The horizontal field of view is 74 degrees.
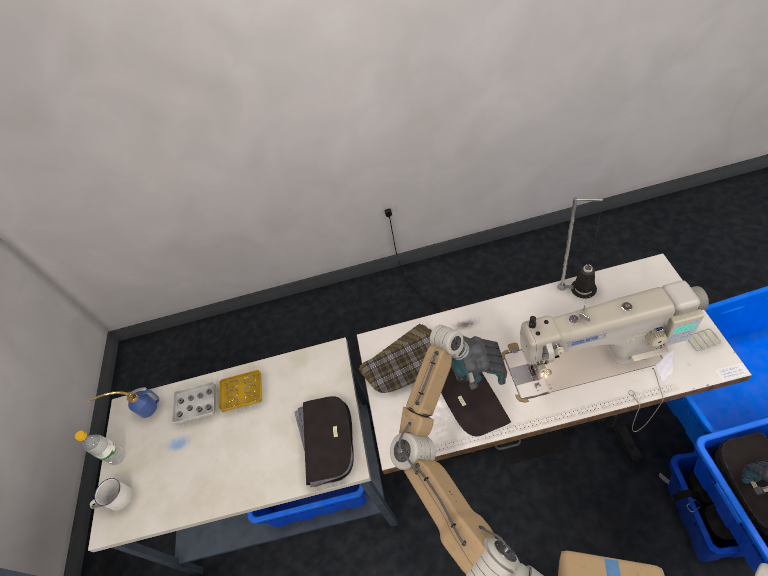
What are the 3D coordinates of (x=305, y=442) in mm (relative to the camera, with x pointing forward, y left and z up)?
(1726, 264, -521)

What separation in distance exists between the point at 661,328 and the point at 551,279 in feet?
4.29

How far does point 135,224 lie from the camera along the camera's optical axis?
2499 millimetres

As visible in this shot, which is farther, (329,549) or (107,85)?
(329,549)

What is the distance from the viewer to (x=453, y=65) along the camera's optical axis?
2.17m

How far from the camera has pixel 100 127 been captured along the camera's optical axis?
2.09 metres

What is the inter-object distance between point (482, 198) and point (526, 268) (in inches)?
18.79

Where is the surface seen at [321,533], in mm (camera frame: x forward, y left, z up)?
(2255, 275, -1081)

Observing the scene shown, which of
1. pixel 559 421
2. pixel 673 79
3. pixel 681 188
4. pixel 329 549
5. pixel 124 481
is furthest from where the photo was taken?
pixel 681 188

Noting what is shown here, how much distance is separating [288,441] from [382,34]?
158.2 cm

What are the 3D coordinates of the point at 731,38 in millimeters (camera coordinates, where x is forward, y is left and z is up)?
(2329, -1580, 1134)

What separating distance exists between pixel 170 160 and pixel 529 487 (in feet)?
6.97

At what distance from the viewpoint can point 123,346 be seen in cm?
310.5

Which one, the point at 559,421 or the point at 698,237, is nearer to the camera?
the point at 559,421

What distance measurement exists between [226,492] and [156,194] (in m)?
1.42

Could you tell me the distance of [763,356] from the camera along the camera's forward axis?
2.10 meters

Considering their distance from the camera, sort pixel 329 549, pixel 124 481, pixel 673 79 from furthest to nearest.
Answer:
pixel 673 79 > pixel 329 549 > pixel 124 481

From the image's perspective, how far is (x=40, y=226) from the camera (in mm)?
2404

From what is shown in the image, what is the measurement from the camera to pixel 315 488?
65.07 inches

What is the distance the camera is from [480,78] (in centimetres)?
224.5

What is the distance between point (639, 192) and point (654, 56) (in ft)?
2.85

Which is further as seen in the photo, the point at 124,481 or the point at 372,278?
the point at 372,278

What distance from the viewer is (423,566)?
2106mm
